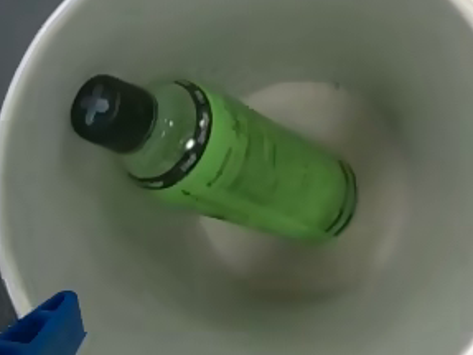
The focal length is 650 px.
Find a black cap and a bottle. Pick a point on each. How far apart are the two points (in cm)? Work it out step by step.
Black cap: at (114, 114), depth: about 25.5 cm
Bottle: at (188, 144), depth: about 28.2 cm
Gap in the image plane: about 2.7 cm
Depth gap = 28.2 - 25.5 = 2.7 cm
Distance = sqrt(gap in the image plane^2 + depth gap^2) = sqrt(2.7^2 + 2.7^2) = 3.8 cm
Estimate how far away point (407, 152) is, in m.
0.438
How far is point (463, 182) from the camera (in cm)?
31.1
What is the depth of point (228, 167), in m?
0.299
